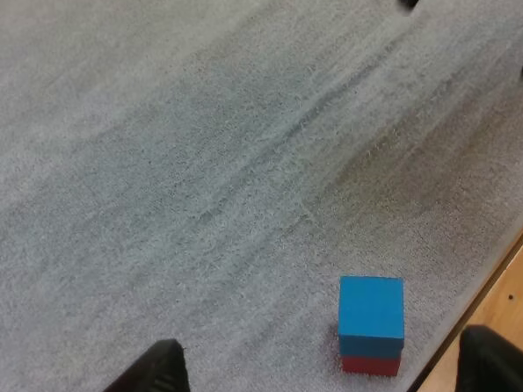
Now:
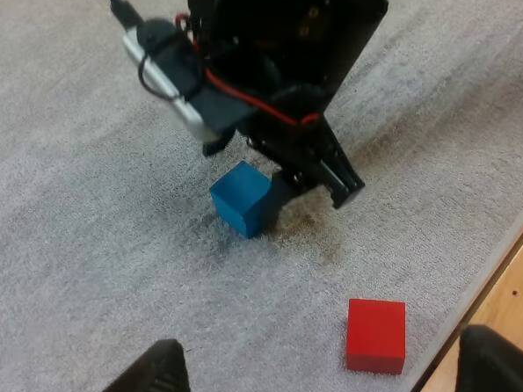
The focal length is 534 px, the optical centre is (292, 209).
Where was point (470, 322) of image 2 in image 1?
[468, 323]
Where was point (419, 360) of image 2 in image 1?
[415, 363]
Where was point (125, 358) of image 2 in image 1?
[120, 355]
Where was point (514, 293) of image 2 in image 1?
[510, 297]
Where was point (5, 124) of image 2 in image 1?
[4, 118]
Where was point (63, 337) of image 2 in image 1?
[59, 333]
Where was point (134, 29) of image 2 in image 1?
moved
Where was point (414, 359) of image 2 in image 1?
[409, 362]
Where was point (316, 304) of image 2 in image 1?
[313, 305]
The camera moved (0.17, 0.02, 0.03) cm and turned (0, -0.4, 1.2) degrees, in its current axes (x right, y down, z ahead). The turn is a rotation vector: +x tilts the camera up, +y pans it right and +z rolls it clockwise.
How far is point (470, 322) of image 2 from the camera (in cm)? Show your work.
Same point in image 1: (468, 323)
Lens distortion: small
With the camera's turn undone = (468, 323) rotated by (0, 0.4, -1.2) degrees = (474, 320)
Disparity in x = 474 - 470 = 4 px, too small to triangulate
Estimated depth: about 39.5 cm
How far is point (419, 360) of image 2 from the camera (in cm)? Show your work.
Same point in image 1: (415, 363)
Lens distortion: small
With the camera's turn undone = (415, 363) rotated by (0, 0.4, -1.2) degrees = (422, 361)
Disparity in x = 422 - 419 = 3 px, too small to triangulate
Estimated depth: about 38.5 cm
